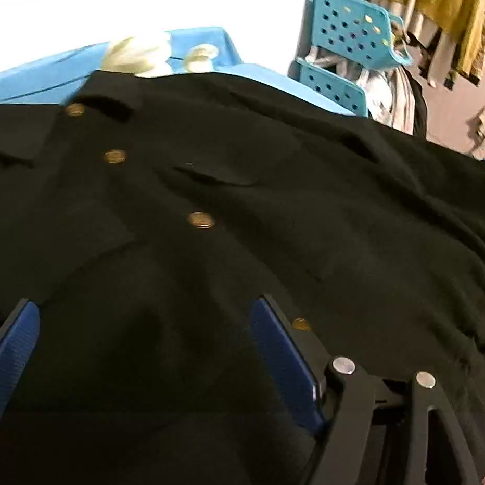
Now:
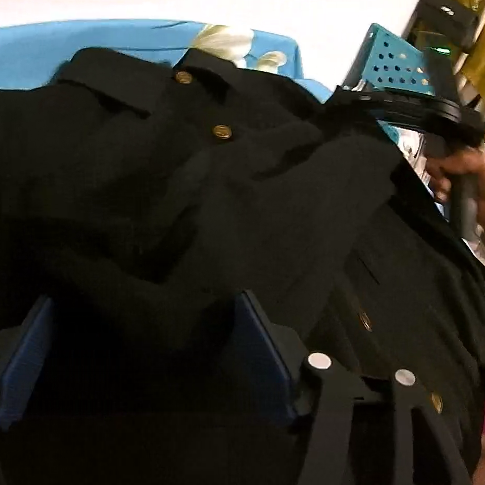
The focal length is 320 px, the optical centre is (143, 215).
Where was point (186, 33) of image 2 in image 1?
[91, 57]
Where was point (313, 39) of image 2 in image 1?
[245, 20]
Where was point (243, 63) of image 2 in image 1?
[165, 68]
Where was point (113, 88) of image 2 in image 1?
[4, 144]
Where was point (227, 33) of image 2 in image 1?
[136, 43]
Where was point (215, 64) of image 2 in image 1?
[114, 84]
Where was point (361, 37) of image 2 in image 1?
[302, 3]
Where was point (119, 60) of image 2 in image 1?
[12, 111]
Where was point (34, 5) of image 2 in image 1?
out of view
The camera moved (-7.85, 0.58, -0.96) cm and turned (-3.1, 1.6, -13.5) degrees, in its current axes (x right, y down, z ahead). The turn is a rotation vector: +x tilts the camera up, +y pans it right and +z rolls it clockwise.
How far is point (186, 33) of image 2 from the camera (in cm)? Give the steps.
Same point in image 1: (91, 57)
Lens distortion: too large to triangulate
Estimated depth ~ 35.2 cm
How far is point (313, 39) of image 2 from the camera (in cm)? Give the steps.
Same point in image 1: (245, 20)
Lens distortion: too large to triangulate
Estimated depth ~ 50.5 cm
